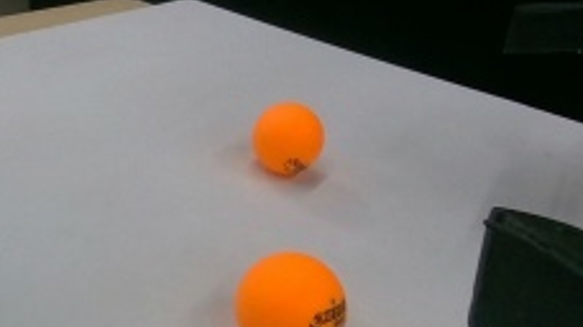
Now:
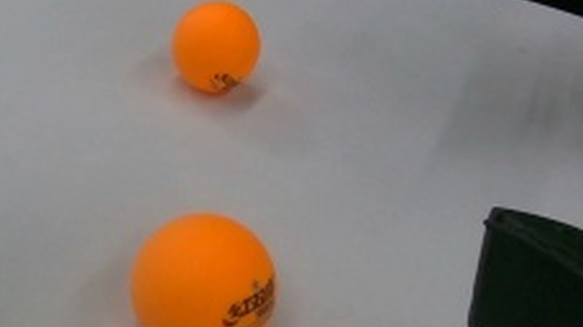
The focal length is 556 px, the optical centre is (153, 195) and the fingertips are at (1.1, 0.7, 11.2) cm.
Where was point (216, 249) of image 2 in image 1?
[304, 273]
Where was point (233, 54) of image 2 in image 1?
[303, 144]
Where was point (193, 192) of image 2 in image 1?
[271, 248]
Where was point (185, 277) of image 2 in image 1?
[281, 292]
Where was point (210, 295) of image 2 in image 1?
[301, 305]
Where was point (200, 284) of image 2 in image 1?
[293, 297]
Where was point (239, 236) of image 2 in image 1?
[320, 267]
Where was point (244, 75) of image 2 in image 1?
[311, 161]
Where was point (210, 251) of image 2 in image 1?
[300, 275]
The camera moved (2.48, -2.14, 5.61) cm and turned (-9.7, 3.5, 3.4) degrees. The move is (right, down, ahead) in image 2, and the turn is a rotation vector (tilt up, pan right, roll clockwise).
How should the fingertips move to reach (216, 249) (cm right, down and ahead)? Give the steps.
Match in image 1: (304, 273)
Lens distortion: small
With the camera's turn undone = (304, 273) rotated by (9.7, -3.5, -3.4) degrees = (268, 170)
Shift in y = 170 − 249 = -79 px
Pixels from centre = 170 − 195 = -25 px
Depth = (focal length × move down − pixels from centre × move ahead) ÷ shift = (556 × (-2.14) − (-25) × 5.61) ÷ (-79) = (-1189.84 − (-140.25)) ÷ (-79) = -1049.59 ÷ (-79) = 13.3 cm
Right of the camera = (x − centre x) × depth ÷ focal length = (216 − 153) × 13.3 ÷ 556 = 1.5 cm
Down from the camera = (y − centre y) × depth ÷ focal length = (249 − 195) × 13.3 ÷ 556 = 1.3 cm
From the fingertips = (right, down, depth) − fingertips = (1.5, 1.3, 13.3) − (1.1, 0.7, 11.2) = (0.4, 0.6, 2.1) cm
Is that point where the fingertips would close? no
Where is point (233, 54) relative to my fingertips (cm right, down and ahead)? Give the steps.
Match in image 1: (303, 144)
Lens distortion: small
With the camera's turn undone = (303, 144) rotated by (9.7, -3.5, -3.4) degrees = (265, 40)
Shift in x = 265 − 233 = 32 px
Pixels from centre = 265 − 153 = 112 px
Depth = (focal length × move right − pixels from centre × move ahead) ÷ shift = (556 × 2.48 − 112 × 5.61) ÷ 32 = (1378.88 − 628.32) ÷ 32 = 750.56 ÷ 32 = 23.5 cm
Right of the camera = (x − centre x) × depth ÷ focal length = (233 − 153) × 23.5 ÷ 556 = 3.4 cm
Down from the camera = (y − centre y) × depth ÷ focal length = (54 − 195) × 23.5 ÷ 556 = -6.0 cm
From the fingertips = (right, down, depth) − fingertips = (3.4, -6.0, 23.5) − (1.1, 0.7, 11.2) = (2.3, -6.7, 12.3) cm
Is that point where the fingertips would close? no
